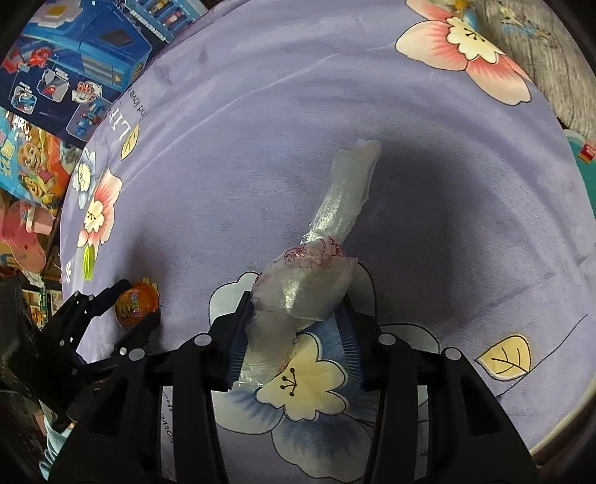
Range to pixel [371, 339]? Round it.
7 centimeters
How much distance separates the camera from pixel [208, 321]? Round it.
15 centimeters
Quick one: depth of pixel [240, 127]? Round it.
18 centimeters
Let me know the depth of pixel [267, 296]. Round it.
10 centimeters
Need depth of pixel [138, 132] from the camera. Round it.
22 centimeters
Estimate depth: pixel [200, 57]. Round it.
23 centimeters
